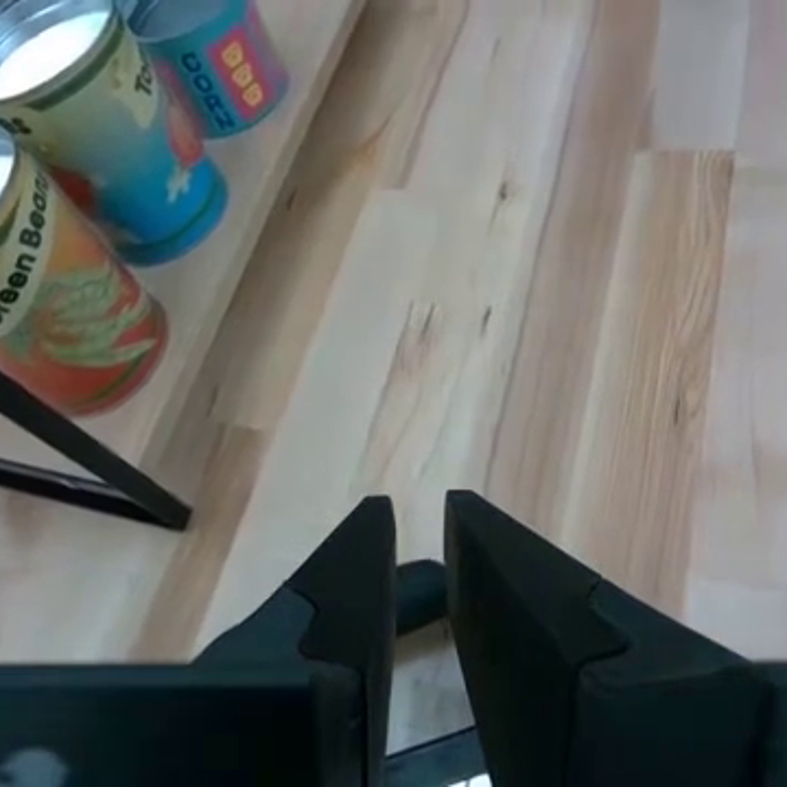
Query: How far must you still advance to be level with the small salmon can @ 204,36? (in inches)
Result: About 10 inches along the axis.
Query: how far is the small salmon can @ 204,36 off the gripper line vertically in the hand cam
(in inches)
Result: A correction of 4 inches up.
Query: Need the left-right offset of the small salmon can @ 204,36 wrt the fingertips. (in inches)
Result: About 3 inches left.
